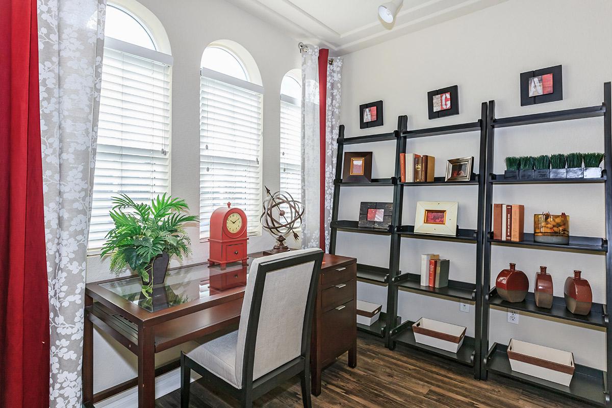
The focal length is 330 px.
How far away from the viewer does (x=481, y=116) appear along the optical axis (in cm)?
251

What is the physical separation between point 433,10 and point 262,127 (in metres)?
1.72

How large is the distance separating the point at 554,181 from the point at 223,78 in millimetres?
2437

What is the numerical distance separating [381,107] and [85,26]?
245 cm

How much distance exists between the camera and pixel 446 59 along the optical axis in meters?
2.86

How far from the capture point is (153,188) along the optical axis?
7.13 ft

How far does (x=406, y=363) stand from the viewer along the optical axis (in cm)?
255

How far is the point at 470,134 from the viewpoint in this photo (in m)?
2.73

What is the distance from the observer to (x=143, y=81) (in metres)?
2.10

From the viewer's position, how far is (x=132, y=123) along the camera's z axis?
2.06m

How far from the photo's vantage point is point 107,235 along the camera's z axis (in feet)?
5.99

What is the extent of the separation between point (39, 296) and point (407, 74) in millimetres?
3144

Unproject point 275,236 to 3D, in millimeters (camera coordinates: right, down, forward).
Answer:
(-277, 291, 2941)

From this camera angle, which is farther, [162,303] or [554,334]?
[554,334]

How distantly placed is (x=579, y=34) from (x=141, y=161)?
3.09 m

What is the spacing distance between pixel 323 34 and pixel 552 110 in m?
2.01

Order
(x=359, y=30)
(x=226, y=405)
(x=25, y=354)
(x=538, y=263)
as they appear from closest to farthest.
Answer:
(x=25, y=354) < (x=226, y=405) < (x=538, y=263) < (x=359, y=30)

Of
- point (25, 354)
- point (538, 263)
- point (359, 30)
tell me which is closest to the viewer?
point (25, 354)

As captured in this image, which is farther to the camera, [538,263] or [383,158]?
[383,158]

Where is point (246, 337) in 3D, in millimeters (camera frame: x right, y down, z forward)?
(-269, 604, 1481)

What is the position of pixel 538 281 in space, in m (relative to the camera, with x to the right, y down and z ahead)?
(1.57, 0.53, 2.21)

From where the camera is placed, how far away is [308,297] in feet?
5.76

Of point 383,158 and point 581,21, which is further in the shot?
point 383,158
